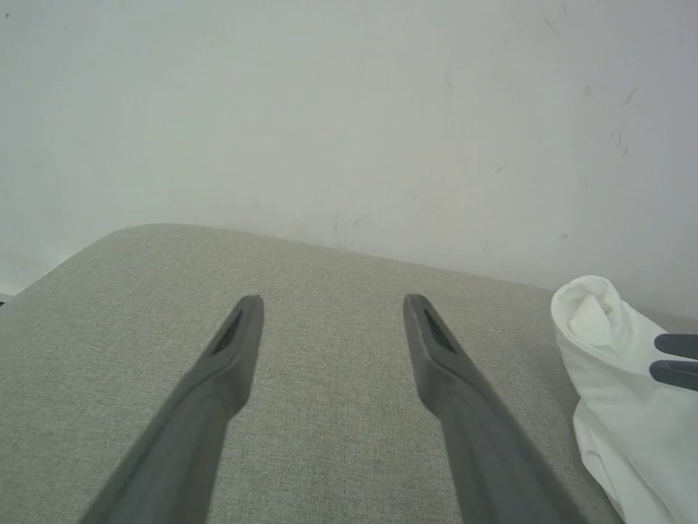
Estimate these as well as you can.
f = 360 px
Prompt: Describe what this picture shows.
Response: Two gripper fingers reach over a mostly empty grey surface by a scuffed white wall, while at the right a bunched white cloth sits with two dark finger-like tips against it.

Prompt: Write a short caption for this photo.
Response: White cloth on a grey surface

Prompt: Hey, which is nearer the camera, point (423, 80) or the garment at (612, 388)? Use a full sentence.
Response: Between point (423, 80) and the garment at (612, 388), the one that comes first in depth is the garment at (612, 388).

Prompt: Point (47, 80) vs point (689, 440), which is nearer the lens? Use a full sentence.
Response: Between point (47, 80) and point (689, 440), the one that comes first in depth is point (689, 440).

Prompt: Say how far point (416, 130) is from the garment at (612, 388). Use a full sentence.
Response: The 3D distance between point (416, 130) and the garment at (612, 388) comes to 16.6 in.

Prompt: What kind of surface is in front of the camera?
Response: It is a flat, grey surface with a fabric-like texture, set against a wall.

